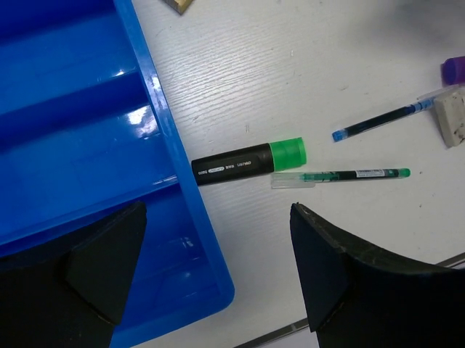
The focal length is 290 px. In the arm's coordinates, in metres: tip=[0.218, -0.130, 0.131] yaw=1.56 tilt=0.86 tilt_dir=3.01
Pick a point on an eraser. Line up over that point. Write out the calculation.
Eraser: at (449, 104)
Spot straight below the gripper: (204, 189)
Error right in the picture ≈ 0.230 m
Error up in the picture ≈ 0.081 m
Picture right, in the arm's axes = (cos(yaw), sin(yaw)) = (cos(1.56), sin(1.56)) = (0.011, 1.000)
Picture up, in the arm's axes = (-sin(yaw), cos(yaw)) = (-1.000, 0.011)
Move = error right × picture right + error up × picture up = 0.230 × (0.011, 1.000) + 0.081 × (-1.000, 0.011) = (-0.078, 0.231) m
Target = tip + move = (0.218, -0.130) + (-0.078, 0.231) = (0.140, 0.101) m
Distance to move = √((-0.078)² + 0.231²) = 0.244 m
Already lined up (within 0.02 m)? 0.244 ≥ 0.02, so no
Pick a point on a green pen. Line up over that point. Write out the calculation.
Green pen: at (281, 180)
Spot straight below the gripper: (204, 189)
Error right in the picture ≈ 0.072 m
Error up in the picture ≈ 0.009 m
Picture right, in the arm's axes = (cos(yaw), sin(yaw)) = (cos(1.56), sin(1.56)) = (0.011, 1.000)
Picture up, in the arm's axes = (-sin(yaw), cos(yaw)) = (-1.000, 0.011)
Move = error right × picture right + error up × picture up = 0.072 × (0.011, 1.000) + 0.009 × (-1.000, 0.011) = (-0.008, 0.072) m
Target = tip + move = (0.218, -0.130) + (-0.008, 0.072) = (0.210, -0.058) m
Distance to move = √((-0.008)² + 0.072²) = 0.072 m
Already lined up (within 0.02 m)? 0.072 ≥ 0.02, so no
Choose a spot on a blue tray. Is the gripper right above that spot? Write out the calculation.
Blue tray: at (91, 145)
Spot straight below the gripper: (204, 189)
Error right in the picture ≈ -0.101 m
Error up in the picture ≈ 0.040 m
Picture right, in the arm's axes = (cos(yaw), sin(yaw)) = (cos(1.56), sin(1.56)) = (0.011, 1.000)
Picture up, in the arm's axes = (-sin(yaw), cos(yaw)) = (-1.000, 0.011)
Move = error right × picture right + error up × picture up = -0.101 × (0.011, 1.000) + 0.040 × (-1.000, 0.011) = (-0.041, -0.101) m
Target = tip + move = (0.218, -0.130) + (-0.041, -0.101) = (0.177, -0.231) m
Distance to move = √((-0.041)² + (-0.101)²) = 0.109 m
Lined up (within 0.02 m)? 0.109 ≥ 0.02, so no
